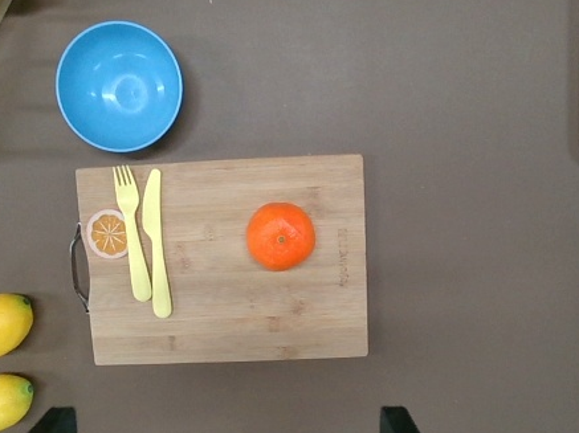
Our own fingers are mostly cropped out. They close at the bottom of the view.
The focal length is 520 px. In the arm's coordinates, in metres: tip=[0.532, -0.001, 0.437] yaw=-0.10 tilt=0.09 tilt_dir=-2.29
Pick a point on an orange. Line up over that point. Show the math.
Orange: at (278, 237)
Spot straight below the gripper: (271, 226)
Gap right in the image ~ 0.008 m
Gap up in the image ~ -0.011 m
Image right, in the arm's axes = (cos(yaw), sin(yaw)) = (cos(-0.10), sin(-0.10)) = (0.995, -0.100)
Image up, in the arm's axes = (-sin(yaw), cos(yaw)) = (0.100, 0.995)
Move = gap right * image right + gap up * image up = 0.008 * (0.995, -0.100) + (-0.011) * (0.100, 0.995) = (0.007, -0.012) m
New position = tip + move = (0.532, -0.001) + (0.007, -0.012) = (0.539, -0.013) m
Length of the move = sqrt(0.007**2 + (-0.012)**2) = 0.014 m
Lined up to begin with (within 0.02 m)? 0.014 < 0.02, so yes
